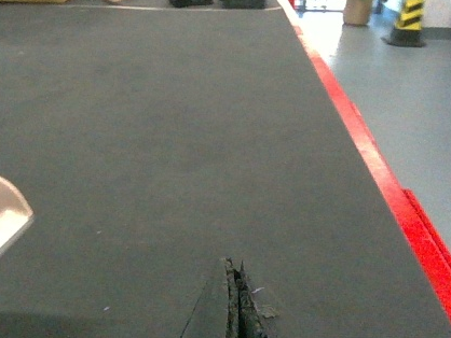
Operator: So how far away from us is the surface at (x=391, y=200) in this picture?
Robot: 20.8 inches
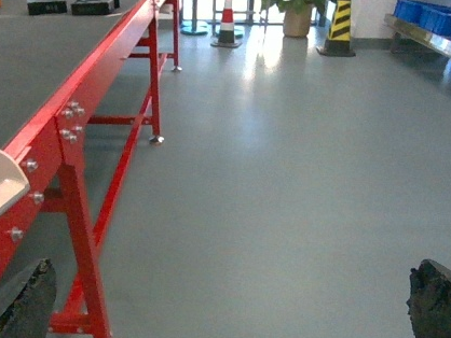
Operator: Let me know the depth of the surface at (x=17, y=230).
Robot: 21.0 inches
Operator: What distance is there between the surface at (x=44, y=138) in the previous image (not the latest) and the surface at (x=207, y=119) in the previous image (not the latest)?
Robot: 10.0 inches
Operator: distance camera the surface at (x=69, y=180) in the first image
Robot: 20.7 inches
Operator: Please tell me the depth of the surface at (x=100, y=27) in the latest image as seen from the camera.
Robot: 51.4 inches
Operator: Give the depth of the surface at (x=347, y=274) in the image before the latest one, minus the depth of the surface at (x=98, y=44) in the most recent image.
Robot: -28.2 inches
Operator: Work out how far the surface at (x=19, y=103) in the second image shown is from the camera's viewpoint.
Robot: 29.7 inches
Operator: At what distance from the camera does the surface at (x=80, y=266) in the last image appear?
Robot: 40.1 inches
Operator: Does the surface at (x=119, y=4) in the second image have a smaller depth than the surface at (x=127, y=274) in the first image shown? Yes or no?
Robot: no
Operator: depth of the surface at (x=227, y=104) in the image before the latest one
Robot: 29.7 inches
